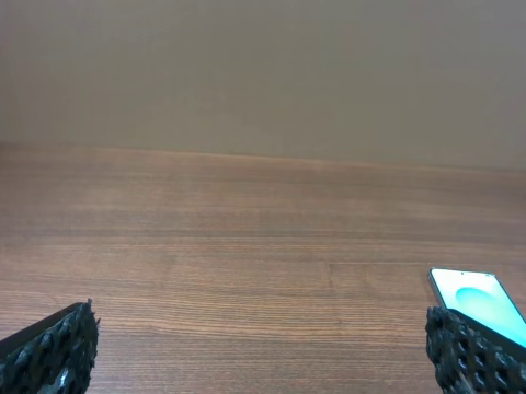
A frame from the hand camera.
In gripper-forward terms, how far away is the phone at pixel (471, 293) from the tips? Answer: 20.1 centimeters
In the left-right direction, how far is the phone at pixel (471, 293) from the fingers? Answer: 20.1 centimeters right
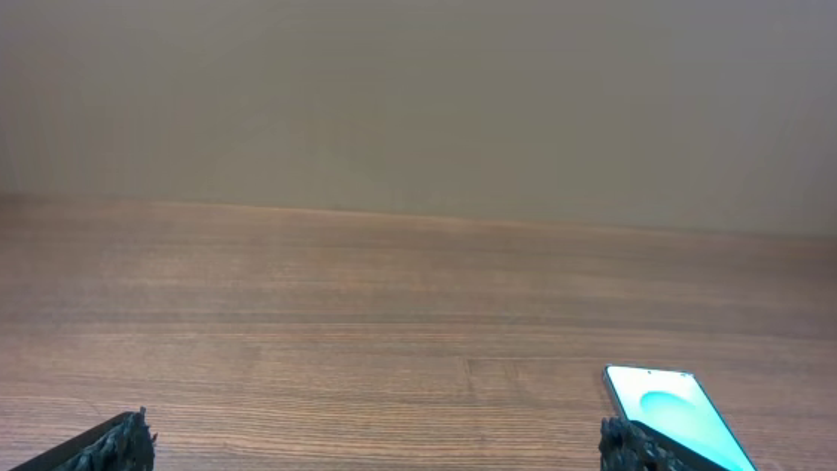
In gripper-forward terms, how far away is the phone at pixel (662, 400) from the tips? Answer: 20.1 centimeters
In the left-right direction, how far is the phone at pixel (662, 400) from the fingers? Answer: 20.1 centimeters right
